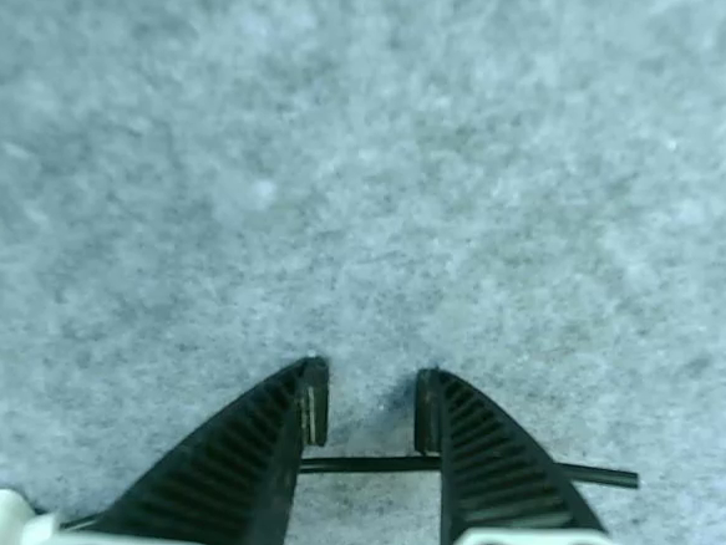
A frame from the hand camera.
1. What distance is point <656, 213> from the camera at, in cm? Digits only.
9.9
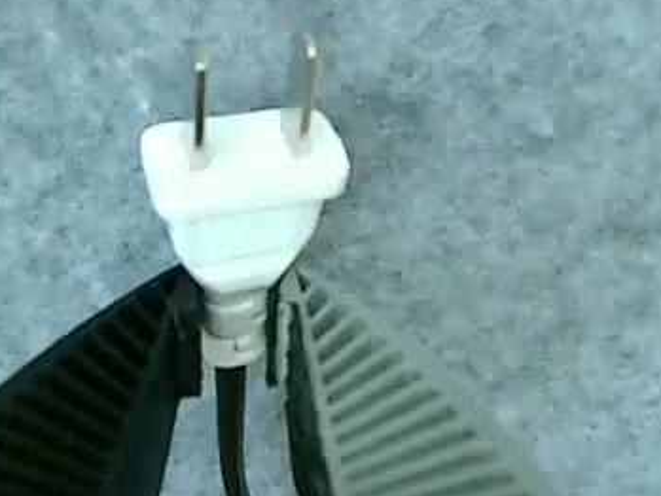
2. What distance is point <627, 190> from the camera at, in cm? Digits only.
15.1
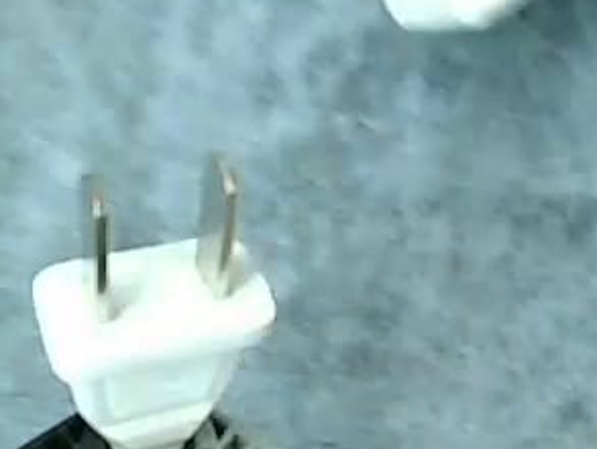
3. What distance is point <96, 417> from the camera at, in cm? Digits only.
10.6
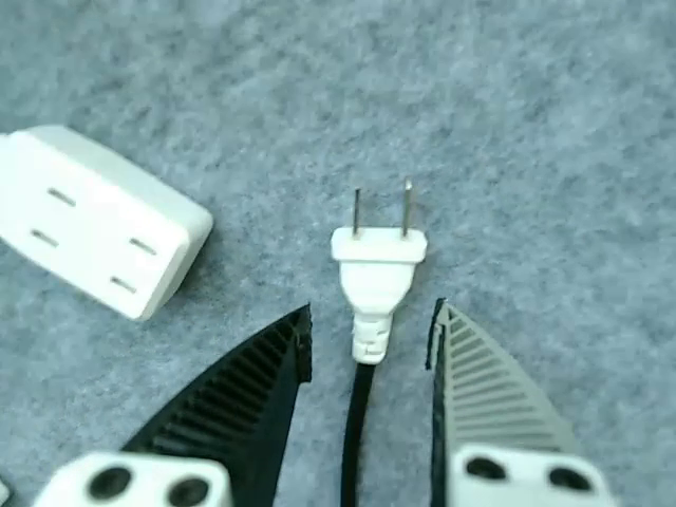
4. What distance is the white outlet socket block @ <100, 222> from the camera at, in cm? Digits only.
11.7
